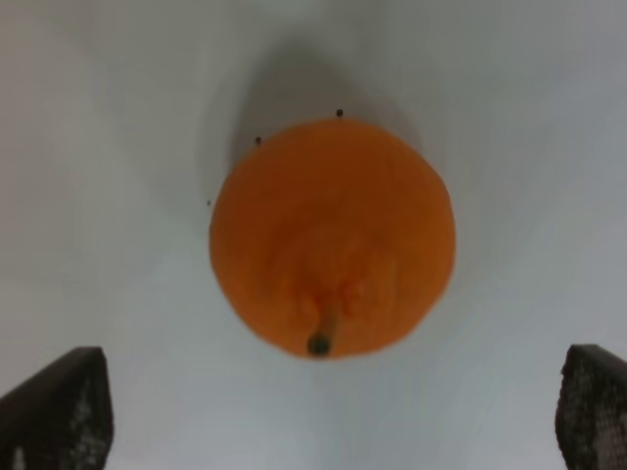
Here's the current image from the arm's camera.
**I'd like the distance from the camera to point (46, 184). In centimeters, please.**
24.3

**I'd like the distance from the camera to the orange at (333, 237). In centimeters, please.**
16.5

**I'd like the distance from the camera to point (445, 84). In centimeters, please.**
22.6

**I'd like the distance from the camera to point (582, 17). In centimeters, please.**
21.8

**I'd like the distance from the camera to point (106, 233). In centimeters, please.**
24.8

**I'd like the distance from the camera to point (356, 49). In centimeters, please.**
22.4

